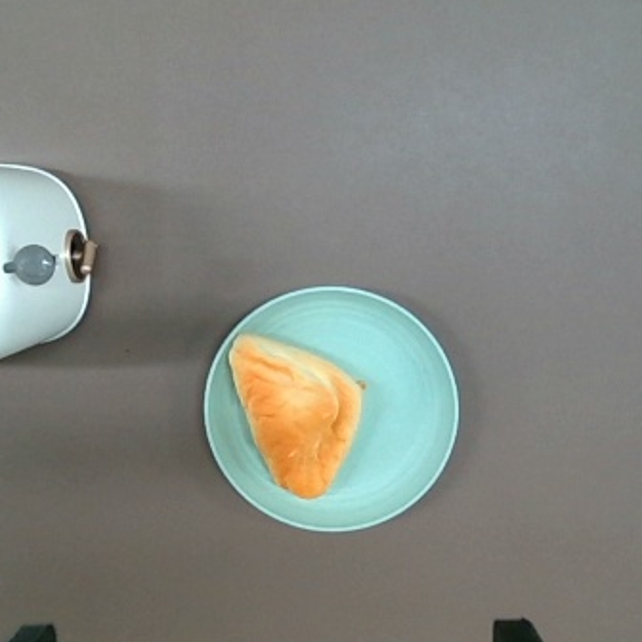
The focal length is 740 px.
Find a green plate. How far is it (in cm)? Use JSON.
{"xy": [417, 402], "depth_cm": 58.5}
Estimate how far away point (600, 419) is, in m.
0.590
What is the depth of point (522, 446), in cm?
59.7
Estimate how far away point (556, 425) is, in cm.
59.2
